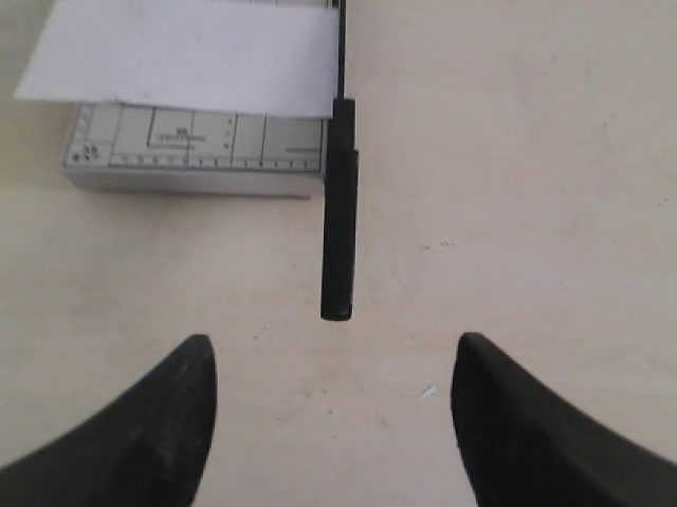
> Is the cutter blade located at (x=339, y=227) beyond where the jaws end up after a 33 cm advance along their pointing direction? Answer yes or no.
No.
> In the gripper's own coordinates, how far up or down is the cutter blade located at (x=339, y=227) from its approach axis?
Down 3 cm.
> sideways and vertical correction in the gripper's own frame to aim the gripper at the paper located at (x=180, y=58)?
Left 11 cm and up 6 cm.
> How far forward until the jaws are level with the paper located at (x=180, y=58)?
Roughly 31 cm.
